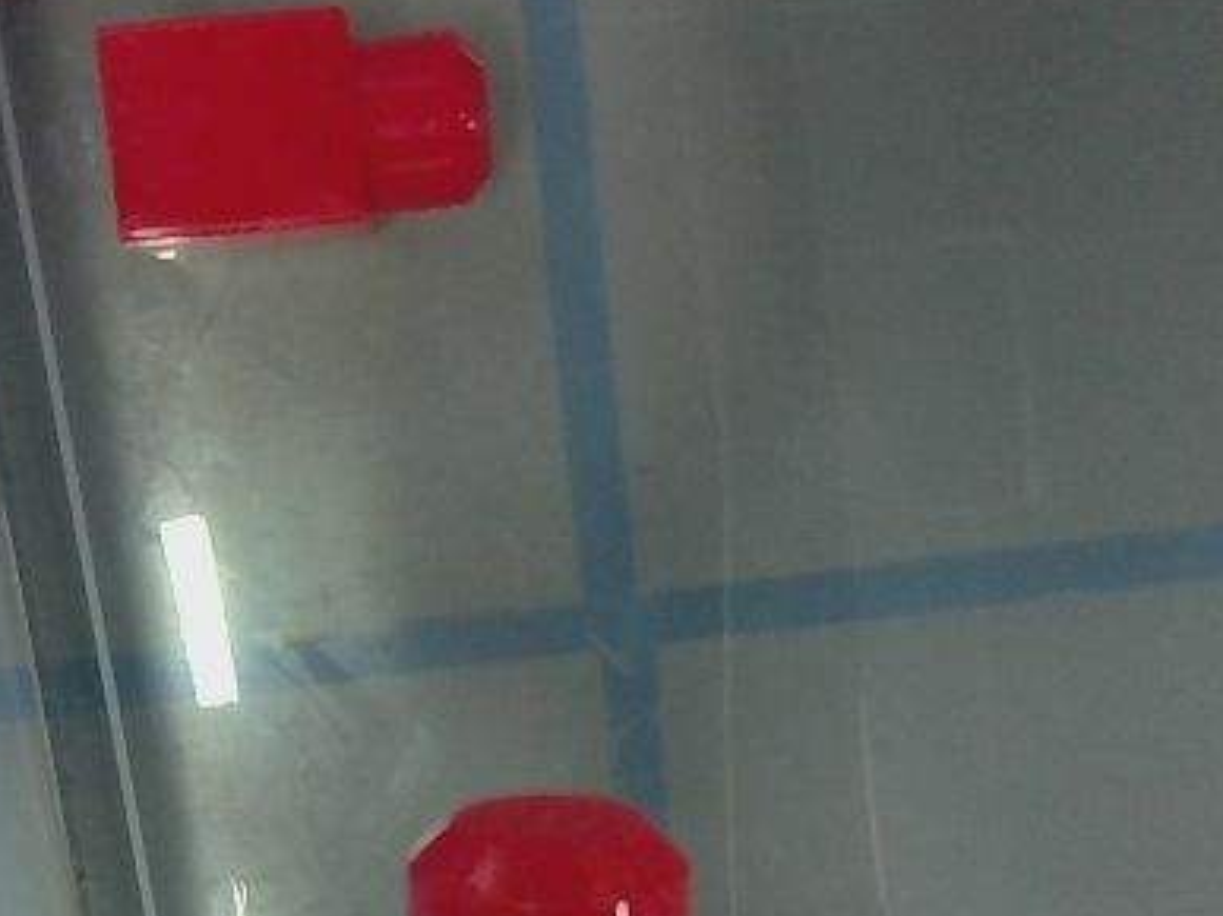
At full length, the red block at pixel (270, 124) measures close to 6 centimeters.
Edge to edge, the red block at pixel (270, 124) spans 3 centimeters.
